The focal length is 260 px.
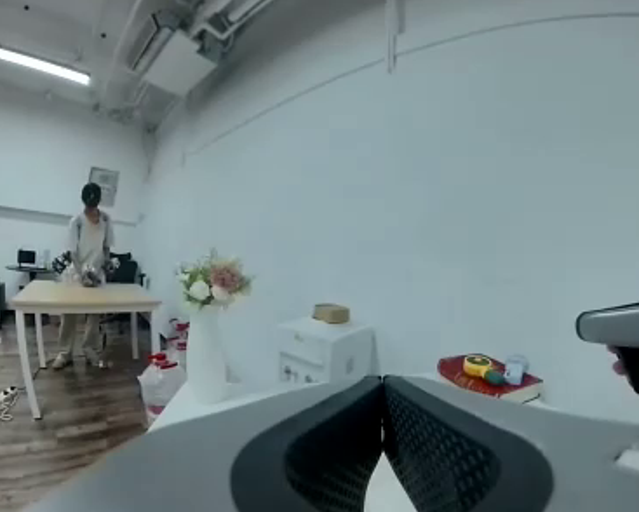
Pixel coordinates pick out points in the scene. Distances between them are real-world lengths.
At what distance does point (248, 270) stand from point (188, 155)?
1.93 m

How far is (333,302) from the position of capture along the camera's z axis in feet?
4.32

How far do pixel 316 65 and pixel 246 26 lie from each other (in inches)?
67.53

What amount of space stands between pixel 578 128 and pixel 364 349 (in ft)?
4.05

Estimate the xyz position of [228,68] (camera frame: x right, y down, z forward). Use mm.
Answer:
(-1079, -2005, 2540)

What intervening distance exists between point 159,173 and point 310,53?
3.16m

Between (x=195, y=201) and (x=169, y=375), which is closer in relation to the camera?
(x=169, y=375)

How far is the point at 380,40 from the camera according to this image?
1.21 metres

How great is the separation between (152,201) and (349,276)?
12.718 ft

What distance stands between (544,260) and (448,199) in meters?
0.43

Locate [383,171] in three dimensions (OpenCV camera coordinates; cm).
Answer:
(28.7, -39.3, 115.2)

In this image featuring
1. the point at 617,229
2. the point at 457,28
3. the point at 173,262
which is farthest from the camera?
the point at 173,262

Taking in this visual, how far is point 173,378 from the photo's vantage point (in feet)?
4.93

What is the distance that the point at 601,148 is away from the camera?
536mm

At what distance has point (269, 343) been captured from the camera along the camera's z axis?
5.469 feet

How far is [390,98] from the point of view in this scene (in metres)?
1.14

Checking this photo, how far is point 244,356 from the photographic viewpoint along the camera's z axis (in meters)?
1.86

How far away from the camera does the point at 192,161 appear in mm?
2803

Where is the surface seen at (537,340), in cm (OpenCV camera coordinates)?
(72.8, 30.8, 68.8)

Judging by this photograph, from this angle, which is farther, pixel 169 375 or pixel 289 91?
pixel 289 91

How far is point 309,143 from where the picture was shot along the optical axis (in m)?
1.51

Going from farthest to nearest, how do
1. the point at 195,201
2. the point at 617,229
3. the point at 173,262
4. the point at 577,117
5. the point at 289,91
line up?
1. the point at 173,262
2. the point at 195,201
3. the point at 289,91
4. the point at 577,117
5. the point at 617,229

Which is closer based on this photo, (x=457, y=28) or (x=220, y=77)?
(x=457, y=28)
